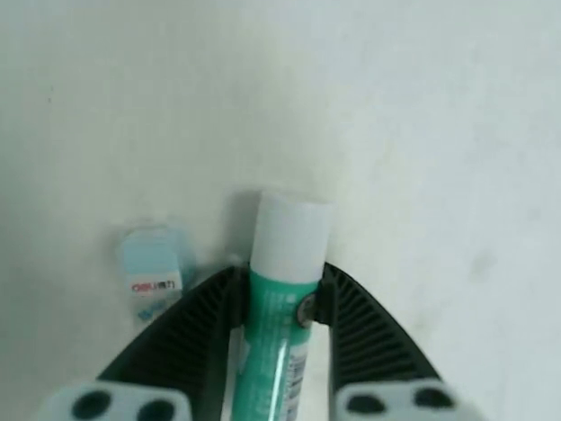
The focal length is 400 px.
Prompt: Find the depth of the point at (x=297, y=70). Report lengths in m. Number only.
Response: 0.127

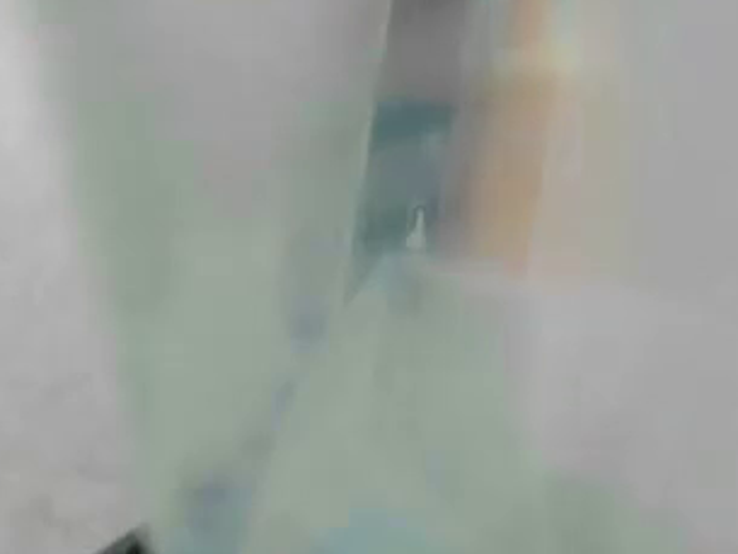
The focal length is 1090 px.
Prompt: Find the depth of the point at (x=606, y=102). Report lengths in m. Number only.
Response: 0.249

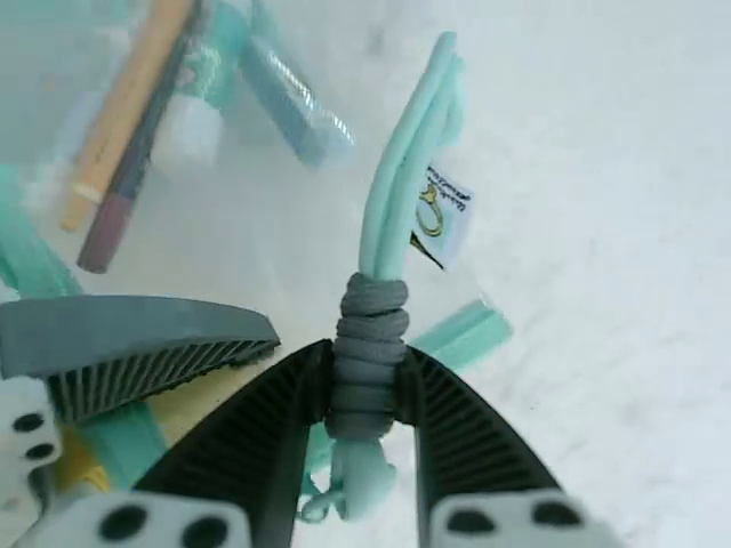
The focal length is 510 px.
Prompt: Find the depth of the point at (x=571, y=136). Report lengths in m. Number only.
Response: 0.247

